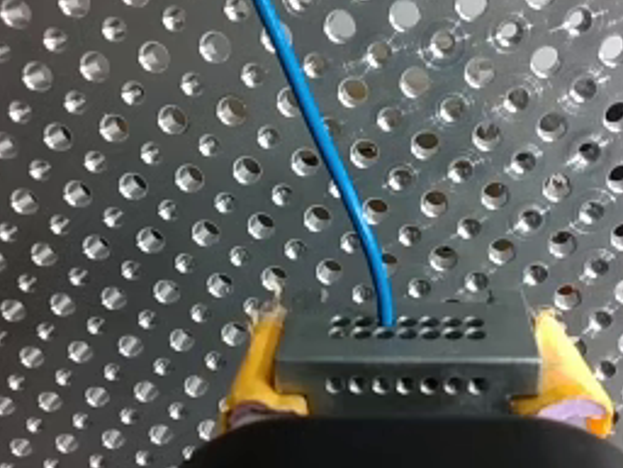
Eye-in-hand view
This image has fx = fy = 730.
camera depth of the spot at pixel (541,430): 8.6 centimetres
farther target (the spot at pixel (35,400), the spot at pixel (261,145)): The spot at pixel (35,400)
est. distance the spot at pixel (35,400) to the spot at pixel (261,145): 14.3 centimetres
farther one between the spot at pixel (169,301) and the spot at pixel (434,376): The spot at pixel (169,301)
closer to viewer the spot at pixel (249,371) vs the spot at pixel (473,296): The spot at pixel (249,371)
the spot at pixel (169,301)–the spot at pixel (541,430) distance: 20.4 centimetres
